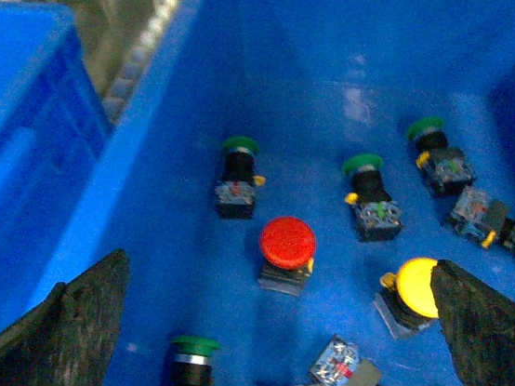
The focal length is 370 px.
How much distance separates the camera from the red button near column 288, row 243? (Unit: centimetres)
Answer: 27.7 cm
For a two-finger grasp, how wide is the red button near column 288, row 243? (Unit: centimetres)
Answer: 4.1 cm
Tell me the distance from the camera to the yellow button near column 415, row 273. (Unit: centimetres)
Answer: 24.9 cm
Depth estimate for the blue box near column 28, row 127, please. (Unit: centimetres)
Answer: 24.4 cm
